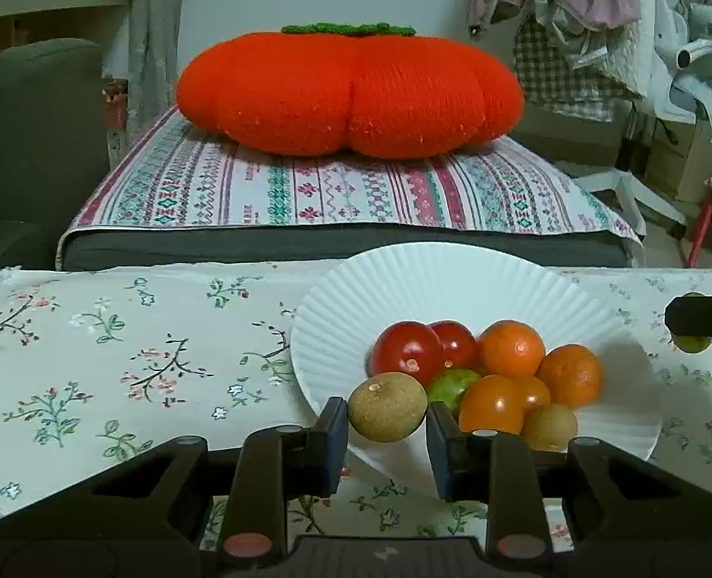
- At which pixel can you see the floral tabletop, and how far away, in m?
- (107,350), 0.260 m
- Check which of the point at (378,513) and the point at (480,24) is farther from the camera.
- the point at (480,24)
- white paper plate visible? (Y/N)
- Y
